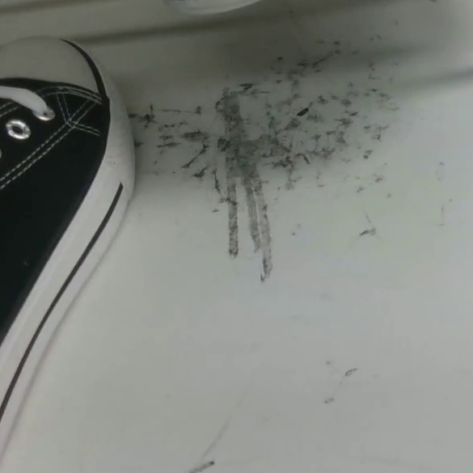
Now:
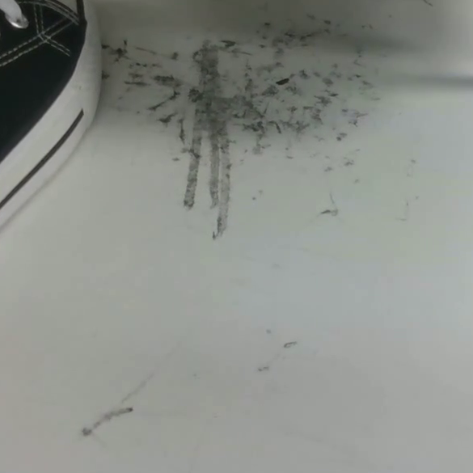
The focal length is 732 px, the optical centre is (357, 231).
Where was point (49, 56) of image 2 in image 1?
[80, 140]
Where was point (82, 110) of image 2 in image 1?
[120, 183]
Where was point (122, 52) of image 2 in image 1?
[150, 117]
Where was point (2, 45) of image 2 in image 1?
[35, 140]
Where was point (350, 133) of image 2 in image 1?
[375, 149]
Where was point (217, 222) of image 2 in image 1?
[262, 264]
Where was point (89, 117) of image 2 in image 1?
[129, 188]
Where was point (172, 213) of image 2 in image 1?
[220, 264]
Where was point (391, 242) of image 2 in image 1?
[433, 250]
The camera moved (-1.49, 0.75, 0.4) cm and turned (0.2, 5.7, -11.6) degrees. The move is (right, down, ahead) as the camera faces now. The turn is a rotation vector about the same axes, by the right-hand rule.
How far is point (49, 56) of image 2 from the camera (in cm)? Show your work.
Same point in image 1: (80, 140)
Lens distortion: small
With the camera's turn undone = (80, 140) rotated by (-0.2, -5.7, 11.6) degrees = (19, 75)
Disparity in x = 19 - 49 = -30 px
Pixels from centre = 19 - 357 = -338 px
Depth = (focal length * move right - pixels from centre * move ahead) / disparity = (732 * (-1.49) - (-338) * 0.4) / (-30) = (-1090.68 - (-135.2)) / (-30) = -955.48 / (-30) = 31.8 cm
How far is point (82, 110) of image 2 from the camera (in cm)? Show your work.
Same point in image 1: (120, 183)
Lens distortion: small
With the camera's turn undone = (120, 183) rotated by (-0.2, -5.7, 11.6) degrees = (52, 128)
Disparity in x = 52 - 82 = -30 px
Pixels from centre = 52 - 357 = -305 px
Depth = (focal length * move right - pixels from centre * move ahead) / disparity = (732 * (-1.49) - (-305) * 0.4) / (-30) = (-1090.68 - (-122)) / (-30) = -968.68 / (-30) = 32.3 cm
